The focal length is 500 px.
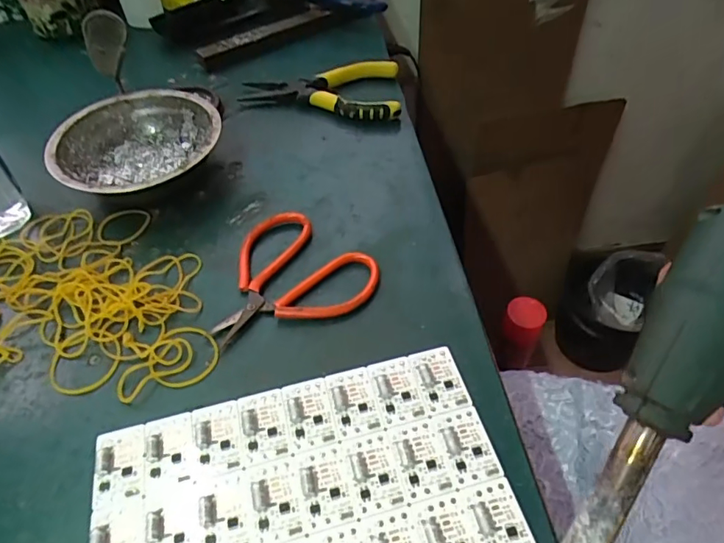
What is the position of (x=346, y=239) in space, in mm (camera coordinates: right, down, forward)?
(-11, -23, 364)

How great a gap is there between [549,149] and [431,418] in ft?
2.305

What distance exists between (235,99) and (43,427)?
320 millimetres

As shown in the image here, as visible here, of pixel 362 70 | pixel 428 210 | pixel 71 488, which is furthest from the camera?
pixel 362 70

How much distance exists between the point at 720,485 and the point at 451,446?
0.433 ft

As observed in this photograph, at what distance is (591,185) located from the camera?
3.058ft

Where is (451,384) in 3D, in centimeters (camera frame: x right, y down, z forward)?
(5.1, 6.5, 29.0)

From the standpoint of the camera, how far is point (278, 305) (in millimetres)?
322

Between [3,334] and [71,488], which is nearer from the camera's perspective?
[71,488]

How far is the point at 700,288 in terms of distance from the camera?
0.181 metres

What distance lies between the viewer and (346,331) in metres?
0.314

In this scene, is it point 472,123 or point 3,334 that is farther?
point 472,123

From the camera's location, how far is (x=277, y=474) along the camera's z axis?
0.260m

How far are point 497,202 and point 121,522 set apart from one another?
775mm

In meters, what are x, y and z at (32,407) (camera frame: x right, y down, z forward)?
(-0.187, 0.077, 0.286)

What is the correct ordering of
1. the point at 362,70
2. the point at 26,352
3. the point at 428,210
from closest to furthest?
the point at 26,352 < the point at 428,210 < the point at 362,70

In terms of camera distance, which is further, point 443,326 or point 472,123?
point 472,123

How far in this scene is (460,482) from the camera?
0.255m

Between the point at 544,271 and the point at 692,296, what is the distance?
0.881 metres

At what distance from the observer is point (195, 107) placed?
415 millimetres

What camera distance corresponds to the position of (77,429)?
0.909 feet

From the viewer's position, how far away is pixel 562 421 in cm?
40.8

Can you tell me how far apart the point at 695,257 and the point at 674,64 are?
78.2cm
